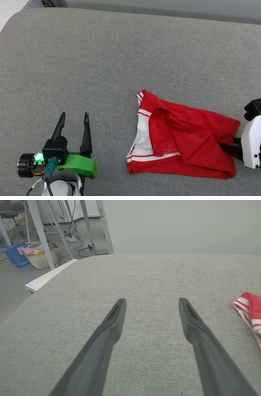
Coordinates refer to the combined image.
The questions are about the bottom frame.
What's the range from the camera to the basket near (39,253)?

approximately 125.0 centimeters

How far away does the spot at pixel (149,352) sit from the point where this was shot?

approximately 17.2 centimeters

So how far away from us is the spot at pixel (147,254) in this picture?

approximately 40.7 centimeters

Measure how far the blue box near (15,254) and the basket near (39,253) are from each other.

approximately 31.8 centimeters

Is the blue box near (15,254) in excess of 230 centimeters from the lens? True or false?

false

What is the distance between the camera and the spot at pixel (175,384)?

approximately 14.2 centimeters

